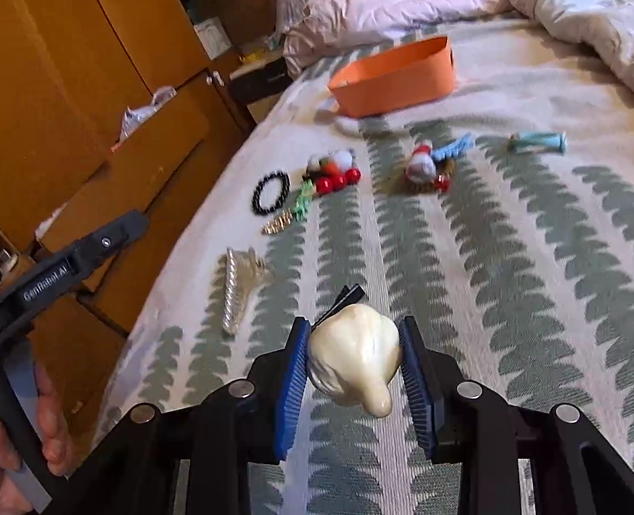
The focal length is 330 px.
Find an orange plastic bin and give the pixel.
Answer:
(396,68)

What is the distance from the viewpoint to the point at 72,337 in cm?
84.4

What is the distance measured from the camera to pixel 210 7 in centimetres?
147.4

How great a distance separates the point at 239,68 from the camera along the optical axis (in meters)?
1.550

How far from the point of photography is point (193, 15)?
1442mm

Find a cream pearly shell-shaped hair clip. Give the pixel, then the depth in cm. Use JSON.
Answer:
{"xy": [353, 362], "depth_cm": 9.4}

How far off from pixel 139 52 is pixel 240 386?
5.008ft

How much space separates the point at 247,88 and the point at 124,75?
0.683m

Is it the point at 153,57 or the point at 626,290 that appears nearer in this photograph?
the point at 626,290

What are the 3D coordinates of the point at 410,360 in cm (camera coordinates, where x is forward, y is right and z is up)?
(9.0, 2.6, -3.0)

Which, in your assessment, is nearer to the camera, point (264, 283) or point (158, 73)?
point (264, 283)

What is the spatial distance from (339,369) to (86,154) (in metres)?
0.969

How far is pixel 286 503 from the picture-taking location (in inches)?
6.80

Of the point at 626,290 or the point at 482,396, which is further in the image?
the point at 626,290

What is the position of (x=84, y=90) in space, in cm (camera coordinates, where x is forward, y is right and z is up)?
(87.7, -85.2, 57.1)

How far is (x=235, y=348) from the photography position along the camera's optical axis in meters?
0.285

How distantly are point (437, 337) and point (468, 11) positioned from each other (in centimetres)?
92.6

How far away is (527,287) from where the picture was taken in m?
0.185

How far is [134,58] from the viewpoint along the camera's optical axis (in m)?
1.062
